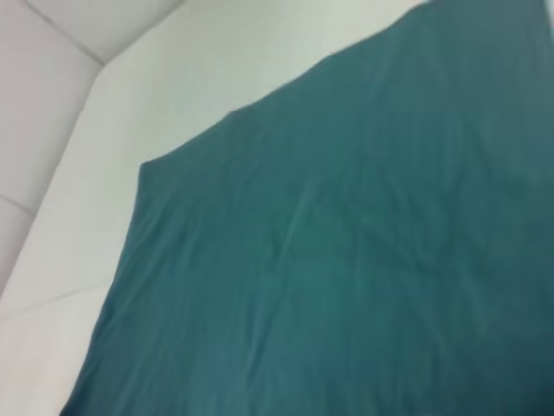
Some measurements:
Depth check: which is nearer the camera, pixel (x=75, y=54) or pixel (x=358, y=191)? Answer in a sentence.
Between pixel (x=75, y=54) and pixel (x=358, y=191), the one that comes first in depth is pixel (x=358, y=191).
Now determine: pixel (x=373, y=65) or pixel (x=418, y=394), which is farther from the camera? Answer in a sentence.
Of pixel (x=373, y=65) and pixel (x=418, y=394), the one sitting further away is pixel (x=373, y=65).
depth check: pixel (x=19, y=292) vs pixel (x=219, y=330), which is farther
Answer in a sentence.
Of the pair pixel (x=19, y=292) and pixel (x=219, y=330), the one farther out is pixel (x=19, y=292).
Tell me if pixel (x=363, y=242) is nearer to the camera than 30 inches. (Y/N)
Y
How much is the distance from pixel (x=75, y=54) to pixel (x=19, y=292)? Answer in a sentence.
Pixel (x=75, y=54) and pixel (x=19, y=292) sit about 20.9 inches from each other.
